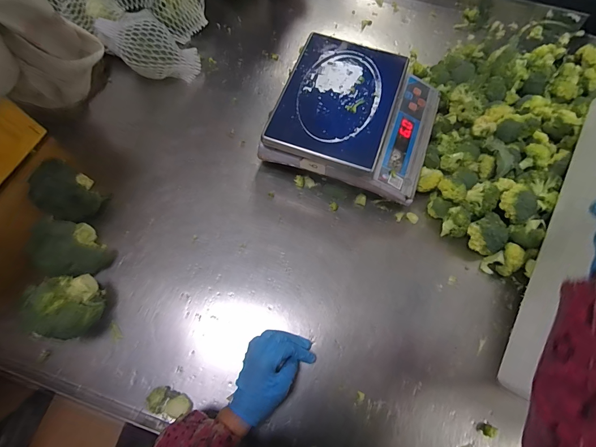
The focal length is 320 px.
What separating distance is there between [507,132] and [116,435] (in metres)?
0.983

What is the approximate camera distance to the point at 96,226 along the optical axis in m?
0.597

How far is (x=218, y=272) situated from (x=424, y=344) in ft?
1.250

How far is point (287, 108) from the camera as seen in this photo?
1.908 ft

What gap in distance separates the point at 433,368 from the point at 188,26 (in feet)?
2.864

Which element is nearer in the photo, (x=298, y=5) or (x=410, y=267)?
(x=410, y=267)

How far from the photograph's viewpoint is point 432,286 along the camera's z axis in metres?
0.580

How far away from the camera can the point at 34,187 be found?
534mm

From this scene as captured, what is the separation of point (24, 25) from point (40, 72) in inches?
2.54

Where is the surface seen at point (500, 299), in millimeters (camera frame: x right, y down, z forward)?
(368, 138, 581)

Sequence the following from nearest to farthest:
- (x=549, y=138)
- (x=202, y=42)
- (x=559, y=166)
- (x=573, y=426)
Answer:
(x=573, y=426) < (x=559, y=166) < (x=549, y=138) < (x=202, y=42)

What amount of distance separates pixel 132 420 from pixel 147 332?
0.128 m

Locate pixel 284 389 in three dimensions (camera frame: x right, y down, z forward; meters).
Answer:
(-0.019, 0.235, 0.454)

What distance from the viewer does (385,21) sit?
32.28 inches

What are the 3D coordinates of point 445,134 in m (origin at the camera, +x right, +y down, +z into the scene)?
(0.304, -0.183, 0.657)

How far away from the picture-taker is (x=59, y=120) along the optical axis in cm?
63.2

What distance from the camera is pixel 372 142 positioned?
0.560 m

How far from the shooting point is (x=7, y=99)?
51.9cm

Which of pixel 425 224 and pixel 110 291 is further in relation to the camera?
pixel 425 224

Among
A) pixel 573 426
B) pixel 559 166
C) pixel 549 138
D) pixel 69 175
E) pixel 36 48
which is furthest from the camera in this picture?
pixel 549 138

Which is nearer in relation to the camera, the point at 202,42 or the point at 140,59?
the point at 140,59

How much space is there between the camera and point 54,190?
1.727ft

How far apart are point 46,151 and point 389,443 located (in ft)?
2.730
